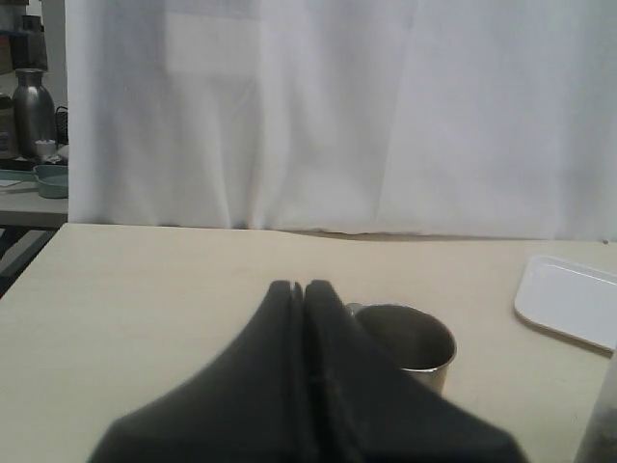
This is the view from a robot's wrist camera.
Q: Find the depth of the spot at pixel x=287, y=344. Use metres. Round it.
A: The depth of the spot at pixel x=287, y=344 is 0.08 metres.
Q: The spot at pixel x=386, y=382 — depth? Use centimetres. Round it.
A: The range from the camera to the spot at pixel x=386, y=382 is 7 centimetres.
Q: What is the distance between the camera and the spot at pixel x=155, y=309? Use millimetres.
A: The spot at pixel x=155, y=309 has a depth from the camera of 516 millimetres.
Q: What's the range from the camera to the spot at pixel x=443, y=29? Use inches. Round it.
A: The spot at pixel x=443, y=29 is at a depth of 25 inches.
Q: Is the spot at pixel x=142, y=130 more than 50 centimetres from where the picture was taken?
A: yep
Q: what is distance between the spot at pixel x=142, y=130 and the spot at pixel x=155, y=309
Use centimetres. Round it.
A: Straight-line distance, the spot at pixel x=142, y=130 to the spot at pixel x=155, y=309: 27 centimetres.
